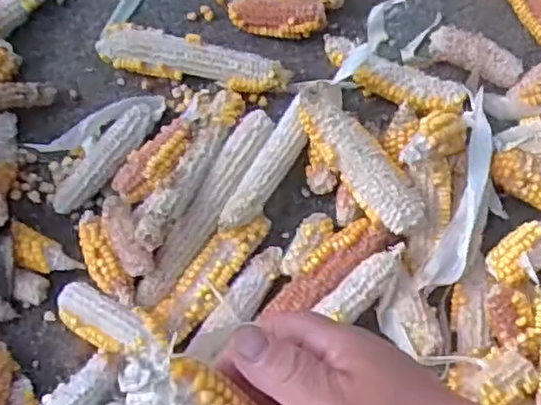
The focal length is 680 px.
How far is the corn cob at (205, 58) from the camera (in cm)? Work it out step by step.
Edge pixels: (97, 41), (289, 81)
True span ≈ 17.8 cm
Apparent span = √((289 - 97)² + (81 - 41)²) = 196 px
Depth = focal length · true span / apparent span = 680 · 17.8 / 196 = 61.8 cm
